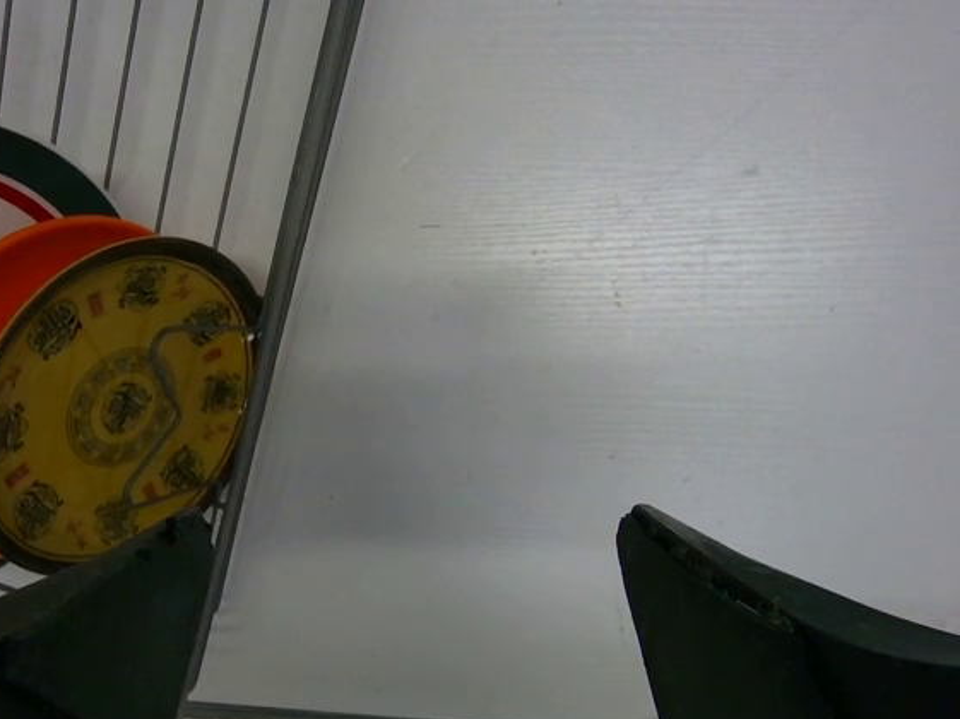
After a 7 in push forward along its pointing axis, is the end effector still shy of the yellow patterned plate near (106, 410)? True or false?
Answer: False.
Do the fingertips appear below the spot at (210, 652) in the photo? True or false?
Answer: False.
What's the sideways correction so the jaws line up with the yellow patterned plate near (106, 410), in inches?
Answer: Left: 5.0 in.
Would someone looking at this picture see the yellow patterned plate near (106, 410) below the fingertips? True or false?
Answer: False.
